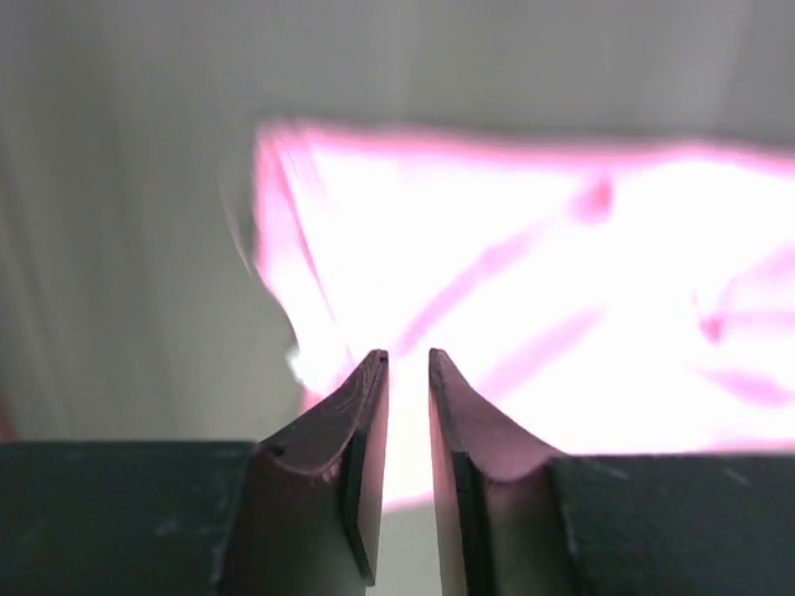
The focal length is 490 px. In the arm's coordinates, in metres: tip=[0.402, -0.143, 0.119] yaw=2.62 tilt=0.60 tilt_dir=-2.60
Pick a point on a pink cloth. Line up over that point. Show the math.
Pink cloth: pixel (605, 286)
Spot straight below the gripper: (346, 274)
Error right in the picture ≈ 0.152 m
Error up in the picture ≈ -0.023 m
Picture right, in the arm's axes = (cos(yaw), sin(yaw)) = (cos(2.62), sin(2.62)) = (-0.867, 0.498)
Picture up, in the arm's axes = (-sin(yaw), cos(yaw)) = (-0.498, -0.867)
Move = error right × picture right + error up × picture up = 0.152 × (-0.867, 0.498) + (-0.023) × (-0.498, -0.867) = (-0.120, 0.096) m
New position = tip + move = (0.402, -0.143) + (-0.120, 0.096) = (0.282, -0.047) m
Length of the move = √((-0.120)² + 0.096²) = 0.154 m
Lined up to begin with (within 0.02 m)? 0.154 ≥ 0.02, so no
